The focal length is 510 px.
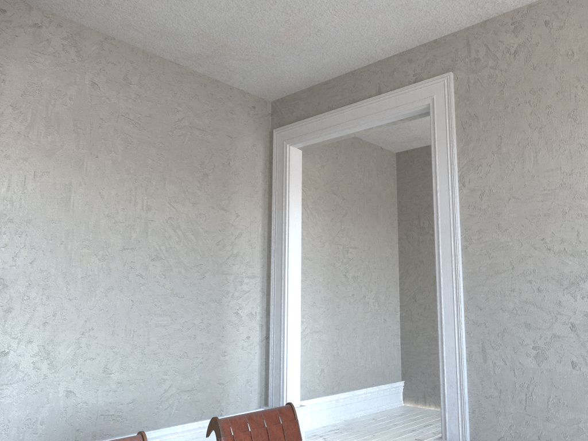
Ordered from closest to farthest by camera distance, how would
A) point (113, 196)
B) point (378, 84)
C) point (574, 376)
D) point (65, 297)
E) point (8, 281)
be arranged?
point (574, 376)
point (8, 281)
point (65, 297)
point (113, 196)
point (378, 84)

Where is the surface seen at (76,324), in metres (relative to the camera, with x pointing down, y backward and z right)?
(0.72, -3.55, -1.67)

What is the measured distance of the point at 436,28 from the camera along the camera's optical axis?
3.87 metres

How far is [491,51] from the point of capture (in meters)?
3.69

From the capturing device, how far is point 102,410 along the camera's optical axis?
11.9ft

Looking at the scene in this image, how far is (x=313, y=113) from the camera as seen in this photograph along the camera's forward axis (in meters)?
4.82

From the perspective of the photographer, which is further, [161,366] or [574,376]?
[161,366]

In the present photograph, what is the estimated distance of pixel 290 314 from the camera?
186 inches

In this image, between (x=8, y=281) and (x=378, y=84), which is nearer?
(x=8, y=281)

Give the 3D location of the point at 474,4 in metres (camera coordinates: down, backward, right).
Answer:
(-1.51, -3.55, 1.11)

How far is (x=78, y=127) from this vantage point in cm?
371

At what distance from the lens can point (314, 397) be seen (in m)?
5.25

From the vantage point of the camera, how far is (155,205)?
412 cm

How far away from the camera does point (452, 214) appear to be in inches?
146

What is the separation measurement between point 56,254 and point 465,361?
115 inches

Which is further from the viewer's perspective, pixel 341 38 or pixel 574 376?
pixel 341 38

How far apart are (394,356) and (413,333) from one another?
376mm

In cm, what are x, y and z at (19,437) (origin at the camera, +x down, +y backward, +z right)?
(137, -321, -187)

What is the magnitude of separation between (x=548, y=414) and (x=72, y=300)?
3.22 m

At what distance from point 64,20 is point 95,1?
0.37 m

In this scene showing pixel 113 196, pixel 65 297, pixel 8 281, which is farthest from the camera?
pixel 113 196

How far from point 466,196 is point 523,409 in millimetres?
1457

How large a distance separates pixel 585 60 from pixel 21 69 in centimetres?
373
